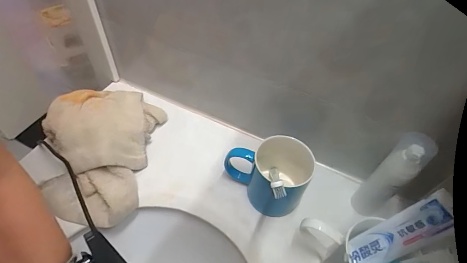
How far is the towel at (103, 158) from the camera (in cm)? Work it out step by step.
Edges: (103, 90), (103, 227)
Physical size ≈ 20.7 cm
Size in the image = 227 - 90 = 137 px
Focal length ≈ 290 px
Depth = focal length × physical size / size in the image = 290 × 20.7 / 137 = 43.8 cm
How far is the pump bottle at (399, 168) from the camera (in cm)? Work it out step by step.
Edges: (427, 135), (357, 212)
Physical size ≈ 13.7 cm
Size in the image = √((427 - 357)² + (212 - 135)²) = 104 px
Depth = focal length × physical size / size in the image = 290 × 13.7 / 104 = 38.2 cm
